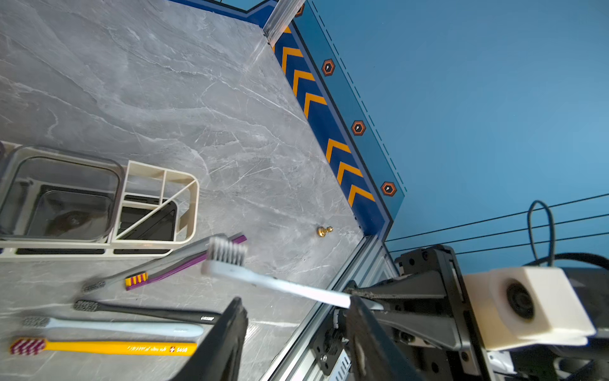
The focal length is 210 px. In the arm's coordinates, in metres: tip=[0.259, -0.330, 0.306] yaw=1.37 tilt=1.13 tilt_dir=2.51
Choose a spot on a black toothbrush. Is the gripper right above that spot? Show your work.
Black toothbrush: pixel (193, 316)
Where the gripper would land: (156, 310)
Offset right in the image ≈ 0.049 m
Offset up in the image ≈ -0.007 m
Image right, in the arm's axes = (cos(yaw), sin(yaw)) = (cos(1.37), sin(1.37)) = (0.199, 0.980)
Image up, in the arm's axes = (-sin(yaw), cos(yaw)) = (-0.980, 0.199)
Move = offset right × image right + offset up × image up = 0.049 × (0.199, 0.980) + (-0.007) × (-0.980, 0.199) = (0.017, 0.047) m
Target = tip + move = (0.259, -0.330) + (0.017, 0.047) = (0.276, -0.283) m
Length of the move = √(0.017² + 0.047²) = 0.050 m
Lined up (within 0.02 m)? 0.050 ≥ 0.02, so no
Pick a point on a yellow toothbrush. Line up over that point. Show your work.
Yellow toothbrush: pixel (180, 348)
Where the gripper would land: (156, 310)
Offset right in the image ≈ 0.040 m
Offset up in the image ≈ -0.043 m
Image right, in the arm's axes = (cos(yaw), sin(yaw)) = (cos(1.37), sin(1.37)) = (0.199, 0.980)
Image up, in the arm's axes = (-sin(yaw), cos(yaw)) = (-0.980, 0.199)
Move = offset right × image right + offset up × image up = 0.040 × (0.199, 0.980) + (-0.043) × (-0.980, 0.199) = (0.050, 0.031) m
Target = tip + move = (0.259, -0.330) + (0.050, 0.031) = (0.309, -0.299) m
Length of the move = √(0.050² + 0.031²) = 0.059 m
Lined up already (within 0.02 m)? 0.059 ≥ 0.02, so no
